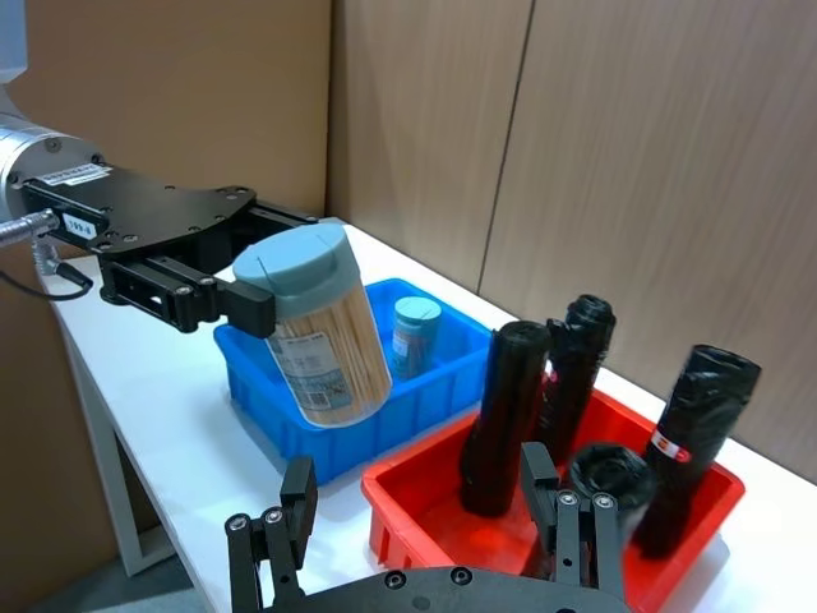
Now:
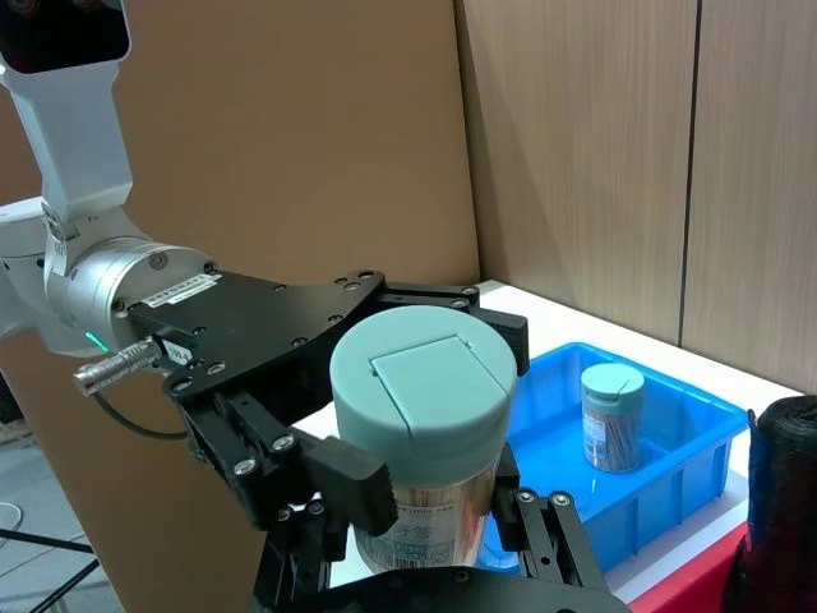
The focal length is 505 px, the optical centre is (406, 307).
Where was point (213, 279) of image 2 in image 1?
[104, 170]
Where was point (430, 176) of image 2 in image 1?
[290, 108]
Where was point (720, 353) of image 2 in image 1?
[504, 302]
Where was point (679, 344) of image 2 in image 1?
[477, 292]
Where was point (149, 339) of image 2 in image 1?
[49, 210]
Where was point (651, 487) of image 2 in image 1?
[431, 385]
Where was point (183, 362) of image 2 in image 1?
[85, 233]
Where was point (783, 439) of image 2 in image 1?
[506, 345]
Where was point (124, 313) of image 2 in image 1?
[18, 185]
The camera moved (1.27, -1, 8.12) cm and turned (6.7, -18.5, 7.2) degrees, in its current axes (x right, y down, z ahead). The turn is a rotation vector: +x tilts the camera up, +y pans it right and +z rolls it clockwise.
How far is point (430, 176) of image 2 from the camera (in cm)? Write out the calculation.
In image 1: (290, 108)
Lens distortion: small
With the camera's turn undone = (290, 108) rotated by (-6.7, 18.5, -7.2) degrees = (437, 183)
Shift in x = 437 − 430 = 7 px, too small to triangulate
Depth ≈ 82.5 cm
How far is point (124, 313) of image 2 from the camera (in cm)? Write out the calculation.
In image 1: (18, 185)
Lens distortion: small
With the camera's turn undone = (18, 185) rotated by (-6.7, 18.5, -7.2) degrees = (229, 292)
Shift in x = 229 − 124 = 105 px
Pixels from centre = 229 − 406 = -177 px
Depth = (focal length × move right − pixels from centre × move ahead) ÷ shift = (505 × 1.27 − (-177) × 8.12) ÷ 105 = (641.35 − (-1437.24)) ÷ 105 = 2078.59 ÷ 105 = 19.8 cm
